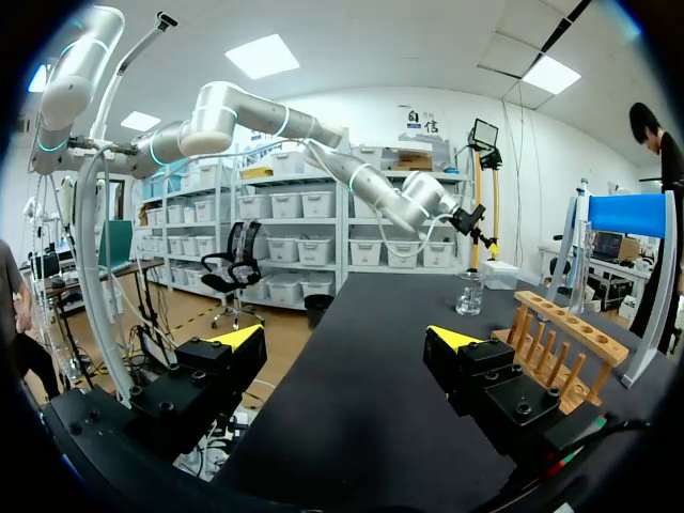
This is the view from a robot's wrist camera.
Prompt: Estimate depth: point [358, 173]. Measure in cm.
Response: Roughly 60.4 centimeters.

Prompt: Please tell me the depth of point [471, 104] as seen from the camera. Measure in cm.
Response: Roughly 203.1 centimeters.

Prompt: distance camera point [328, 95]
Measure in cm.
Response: Roughly 232.0 centimeters.

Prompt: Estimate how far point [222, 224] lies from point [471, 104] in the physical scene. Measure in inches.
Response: Roughly 130.4 inches.

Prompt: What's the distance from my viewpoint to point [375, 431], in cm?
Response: Roughly 16.2 centimeters.

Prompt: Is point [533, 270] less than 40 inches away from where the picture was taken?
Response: No.

